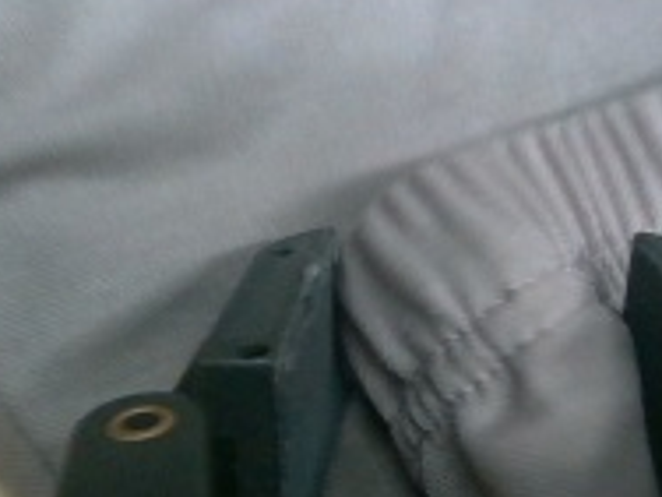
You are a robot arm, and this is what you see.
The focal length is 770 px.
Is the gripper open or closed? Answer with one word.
Open
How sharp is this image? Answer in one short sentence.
The image is soft and slightly blurry, with little fine detail.
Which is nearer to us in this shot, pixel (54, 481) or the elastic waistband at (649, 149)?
Pixel (54, 481), it seems.
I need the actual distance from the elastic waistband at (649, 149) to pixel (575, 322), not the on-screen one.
Around 0.042 m.
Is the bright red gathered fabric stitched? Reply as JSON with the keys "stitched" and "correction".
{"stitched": true, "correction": "The gathered fabric is grey, not bright red."}
